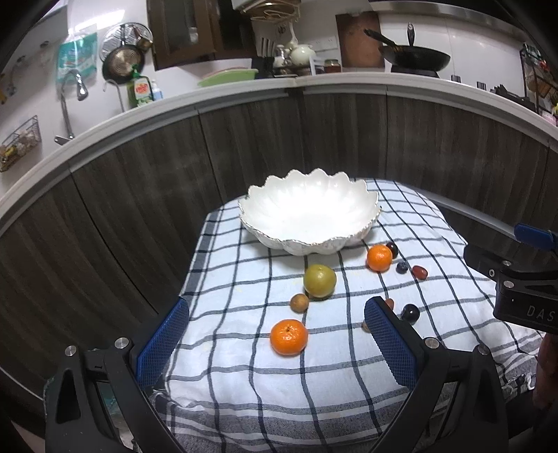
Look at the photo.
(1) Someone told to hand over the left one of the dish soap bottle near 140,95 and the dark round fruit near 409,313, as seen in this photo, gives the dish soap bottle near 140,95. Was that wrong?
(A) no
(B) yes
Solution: (A) no
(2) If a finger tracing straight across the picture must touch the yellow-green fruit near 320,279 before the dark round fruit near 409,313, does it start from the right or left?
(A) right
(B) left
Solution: (B) left
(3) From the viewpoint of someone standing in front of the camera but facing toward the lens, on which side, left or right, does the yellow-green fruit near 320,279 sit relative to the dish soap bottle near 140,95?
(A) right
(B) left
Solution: (B) left
